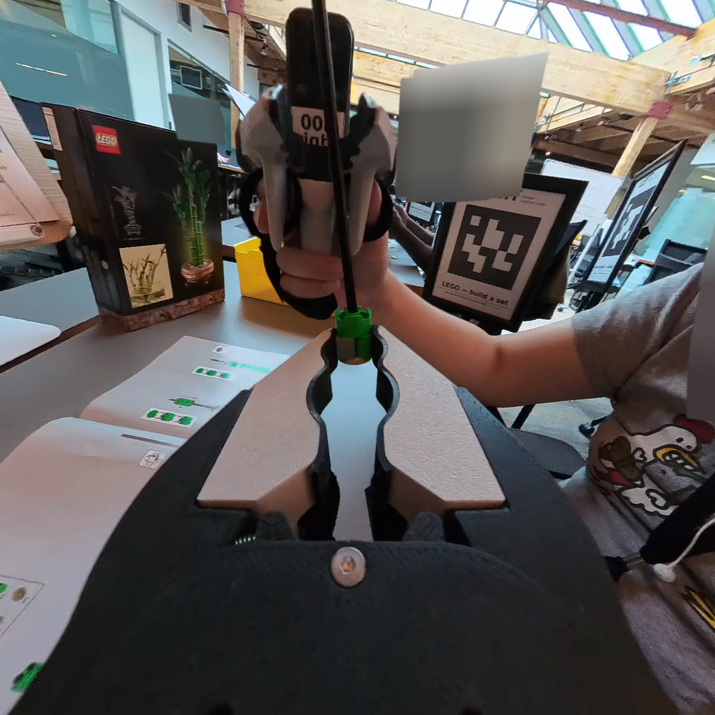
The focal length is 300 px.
Guess how far the surface at (84, 196) is from the lens. (Unit: centimetres) Number only. 35.9
Guess how far the surface at (256, 301) is from the lens. (Unit: centimetres) Number only. 62.2
Guess how far the surface at (278, 261) is from the lens. (Unit: centimetres) Number only. 22.7
